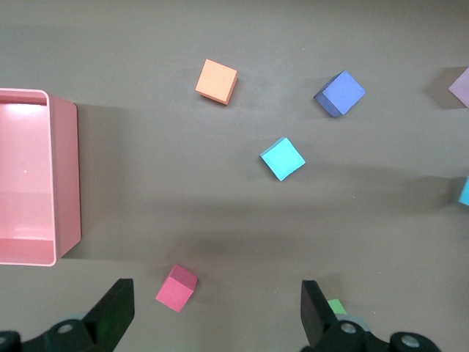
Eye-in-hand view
| the blue block located at x=282, y=158 width | 5.9cm |
| depth of the blue block located at x=282, y=158 | 53.7cm |
